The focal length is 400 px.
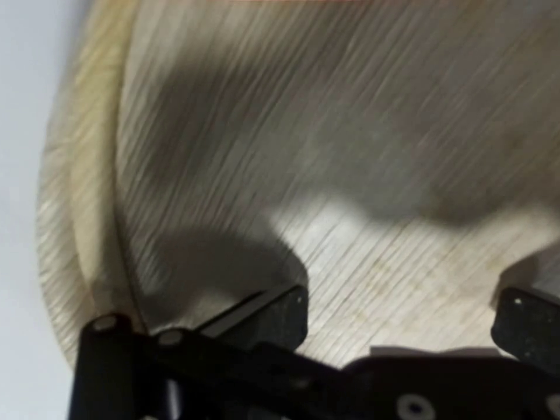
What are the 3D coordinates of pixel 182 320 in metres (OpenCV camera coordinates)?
(-0.036, 0.041, 0.150)

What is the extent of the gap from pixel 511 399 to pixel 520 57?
8.6 centimetres

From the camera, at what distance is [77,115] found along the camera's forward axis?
0.377 ft

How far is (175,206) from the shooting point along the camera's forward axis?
12.8 cm

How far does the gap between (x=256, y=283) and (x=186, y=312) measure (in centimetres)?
2.9

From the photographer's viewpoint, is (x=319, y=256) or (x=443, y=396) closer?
(x=443, y=396)

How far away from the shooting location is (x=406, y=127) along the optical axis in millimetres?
115

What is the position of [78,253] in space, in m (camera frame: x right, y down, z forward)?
(-0.065, 0.014, 0.133)

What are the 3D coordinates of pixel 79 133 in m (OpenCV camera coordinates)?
(-0.057, -0.022, 0.117)

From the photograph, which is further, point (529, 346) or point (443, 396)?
point (529, 346)

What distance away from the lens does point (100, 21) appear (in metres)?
0.104

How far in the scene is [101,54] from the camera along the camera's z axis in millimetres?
109

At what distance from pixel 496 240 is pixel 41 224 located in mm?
145

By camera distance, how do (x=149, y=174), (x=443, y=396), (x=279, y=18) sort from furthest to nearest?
(x=149, y=174), (x=279, y=18), (x=443, y=396)

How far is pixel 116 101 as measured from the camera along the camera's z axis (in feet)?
0.382

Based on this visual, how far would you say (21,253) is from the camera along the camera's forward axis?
0.442 ft

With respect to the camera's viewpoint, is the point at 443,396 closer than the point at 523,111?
Yes

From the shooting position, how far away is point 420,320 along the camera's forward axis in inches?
5.59

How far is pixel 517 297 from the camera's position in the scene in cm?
12.3

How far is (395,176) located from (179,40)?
72 millimetres

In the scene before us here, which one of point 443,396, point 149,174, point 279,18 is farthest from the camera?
point 149,174

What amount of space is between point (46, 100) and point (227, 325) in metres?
0.078

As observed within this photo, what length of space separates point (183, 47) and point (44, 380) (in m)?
0.138
